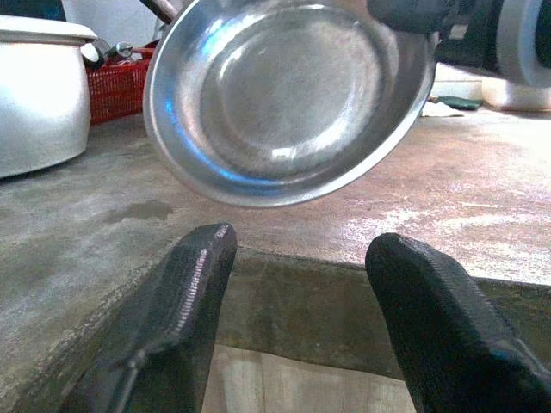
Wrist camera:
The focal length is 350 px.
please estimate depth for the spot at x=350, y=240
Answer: Looks like 195 mm.
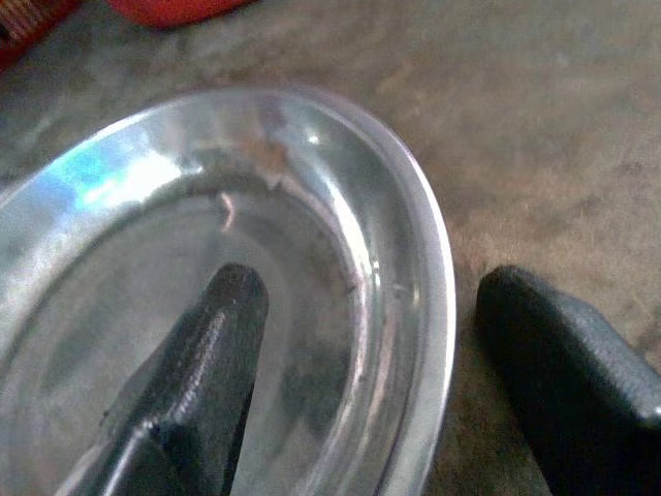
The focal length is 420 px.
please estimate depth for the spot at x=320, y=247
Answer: Looks like 132 mm.
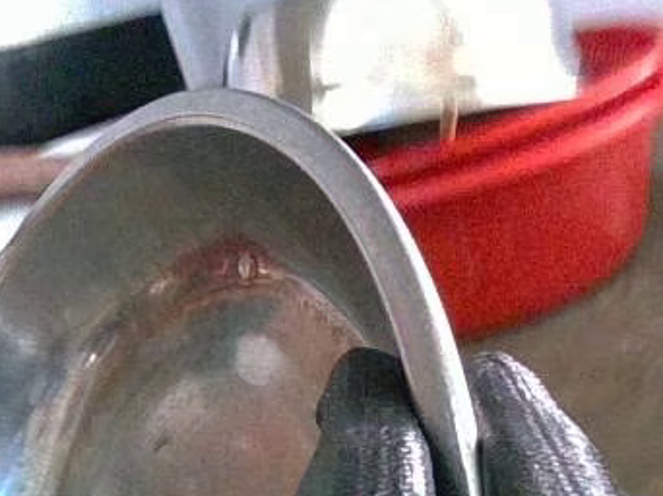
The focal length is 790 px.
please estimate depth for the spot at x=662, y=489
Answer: Looks like 249 mm.
